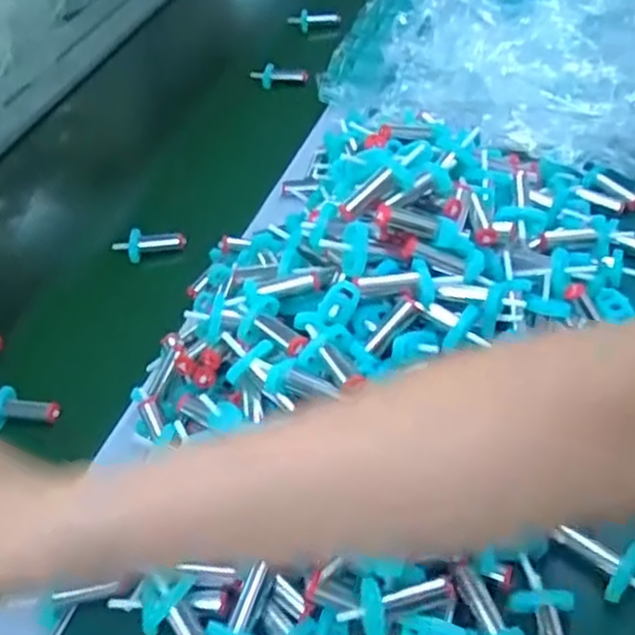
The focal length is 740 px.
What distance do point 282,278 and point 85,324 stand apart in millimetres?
583

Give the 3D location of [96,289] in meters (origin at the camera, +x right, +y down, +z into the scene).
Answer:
(-0.290, -0.038, 0.966)

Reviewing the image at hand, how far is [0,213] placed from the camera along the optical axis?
0.865 metres

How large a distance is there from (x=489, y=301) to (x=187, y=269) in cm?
61.0

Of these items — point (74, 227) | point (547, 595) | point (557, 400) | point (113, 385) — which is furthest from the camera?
point (113, 385)

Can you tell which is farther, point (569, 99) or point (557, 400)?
point (569, 99)

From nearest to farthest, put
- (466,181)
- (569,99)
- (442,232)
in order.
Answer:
1. (442,232)
2. (466,181)
3. (569,99)

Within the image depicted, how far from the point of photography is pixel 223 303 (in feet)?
1.505

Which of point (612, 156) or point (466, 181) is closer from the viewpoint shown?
point (466, 181)

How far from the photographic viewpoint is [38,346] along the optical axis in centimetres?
94.6

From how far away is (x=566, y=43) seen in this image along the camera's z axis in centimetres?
57.8

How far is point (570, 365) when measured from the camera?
279mm

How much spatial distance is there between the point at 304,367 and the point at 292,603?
0.403 ft

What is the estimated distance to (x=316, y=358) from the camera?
41.0cm

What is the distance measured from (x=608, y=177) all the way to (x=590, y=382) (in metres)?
0.367

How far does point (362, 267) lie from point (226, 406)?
0.368 feet

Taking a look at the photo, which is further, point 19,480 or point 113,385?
point 113,385

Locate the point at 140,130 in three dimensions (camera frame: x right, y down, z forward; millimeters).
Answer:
(-218, -230, 895)

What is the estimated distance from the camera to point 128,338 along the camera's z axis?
1.006 metres

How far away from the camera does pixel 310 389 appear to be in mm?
401

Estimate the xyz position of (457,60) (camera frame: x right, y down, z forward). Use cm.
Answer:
(11.5, -21.0, 59.3)

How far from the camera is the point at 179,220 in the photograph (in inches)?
37.42

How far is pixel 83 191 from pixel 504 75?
1.778ft
